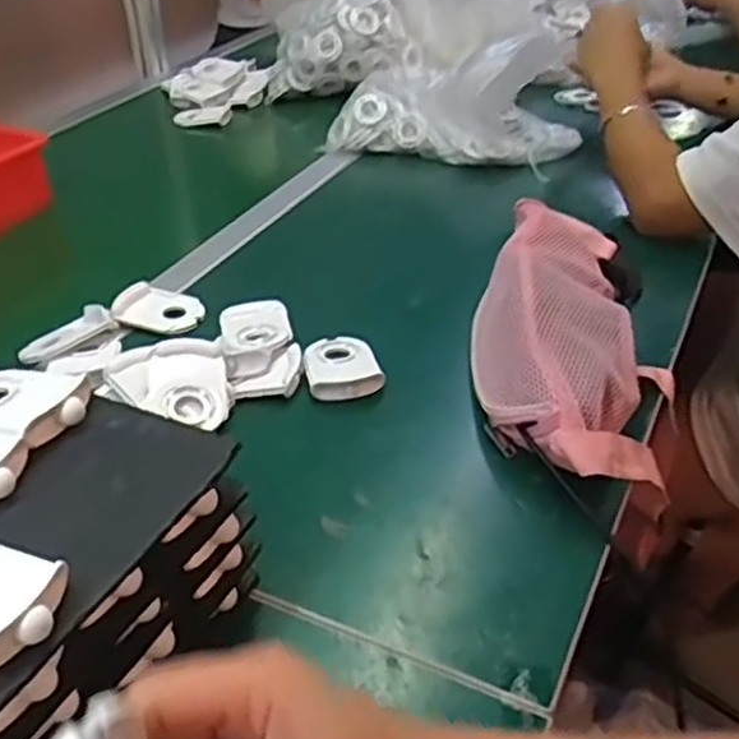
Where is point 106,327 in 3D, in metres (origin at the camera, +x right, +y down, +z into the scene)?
(-0.241, -0.039, 0.755)

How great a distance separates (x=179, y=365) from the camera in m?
0.65

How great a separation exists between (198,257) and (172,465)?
625 mm

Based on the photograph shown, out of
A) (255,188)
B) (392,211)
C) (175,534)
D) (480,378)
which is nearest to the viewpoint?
(175,534)

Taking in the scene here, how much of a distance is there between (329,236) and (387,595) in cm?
60.4

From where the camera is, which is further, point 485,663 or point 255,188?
point 255,188

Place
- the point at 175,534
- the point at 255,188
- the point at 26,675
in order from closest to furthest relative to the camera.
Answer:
the point at 26,675, the point at 175,534, the point at 255,188

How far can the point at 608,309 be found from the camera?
2.198 feet

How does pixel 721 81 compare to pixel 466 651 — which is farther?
pixel 721 81

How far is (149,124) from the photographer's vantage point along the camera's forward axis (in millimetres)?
1475

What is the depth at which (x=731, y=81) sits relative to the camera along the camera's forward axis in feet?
3.67

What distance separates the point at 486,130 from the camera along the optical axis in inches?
41.16

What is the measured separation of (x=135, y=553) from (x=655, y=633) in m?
1.20

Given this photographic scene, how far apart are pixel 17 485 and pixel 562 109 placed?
1073 millimetres

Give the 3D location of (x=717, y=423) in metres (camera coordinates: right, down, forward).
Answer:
(0.429, 0.066, 1.040)

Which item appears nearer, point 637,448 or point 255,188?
point 637,448

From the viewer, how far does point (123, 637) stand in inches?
15.53

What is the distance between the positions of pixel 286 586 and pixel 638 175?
62.7 cm

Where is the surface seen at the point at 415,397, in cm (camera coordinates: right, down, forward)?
(3.7, 2.3, 68.1)

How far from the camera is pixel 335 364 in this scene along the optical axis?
70.5cm

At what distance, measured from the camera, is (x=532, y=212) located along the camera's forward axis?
77.7cm

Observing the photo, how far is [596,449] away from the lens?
557mm

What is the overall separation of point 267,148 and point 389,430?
108.9cm
